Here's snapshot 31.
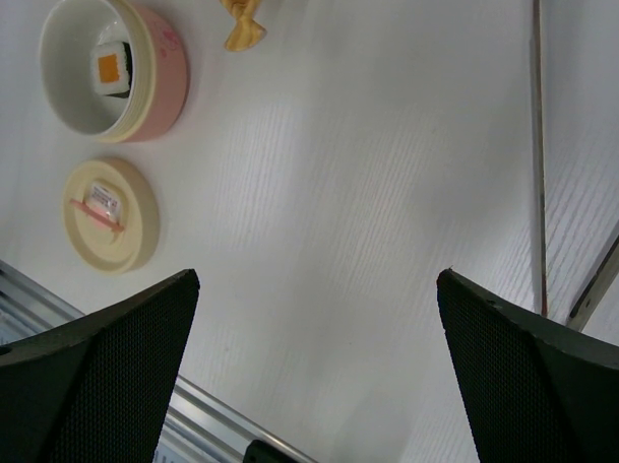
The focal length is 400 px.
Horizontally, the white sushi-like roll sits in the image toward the left.
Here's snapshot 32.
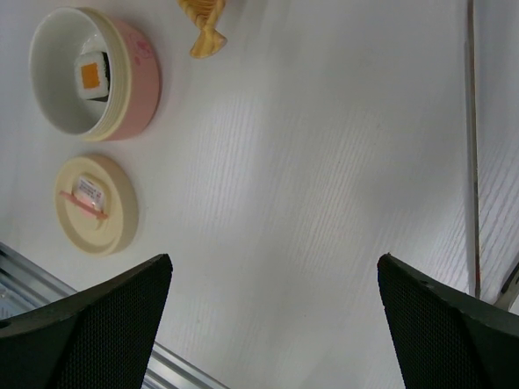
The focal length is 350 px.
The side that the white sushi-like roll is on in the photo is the left.
